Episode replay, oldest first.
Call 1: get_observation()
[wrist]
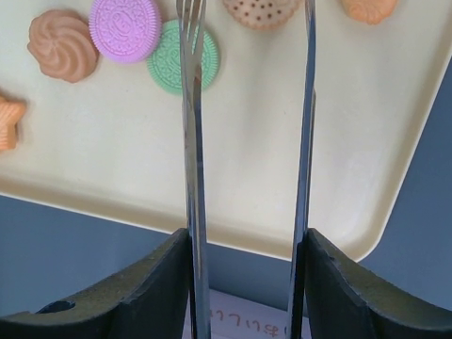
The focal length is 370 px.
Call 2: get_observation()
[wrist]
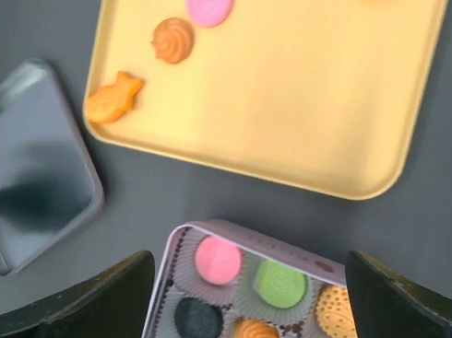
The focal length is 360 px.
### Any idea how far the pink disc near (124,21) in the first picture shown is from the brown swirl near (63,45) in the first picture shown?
roughly 1.6 in

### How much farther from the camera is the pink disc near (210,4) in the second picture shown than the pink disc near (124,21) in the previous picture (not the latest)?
4.4 in

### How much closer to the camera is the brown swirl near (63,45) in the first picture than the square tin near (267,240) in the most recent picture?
3.5 in

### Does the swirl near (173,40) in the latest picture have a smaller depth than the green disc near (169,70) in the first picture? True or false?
false

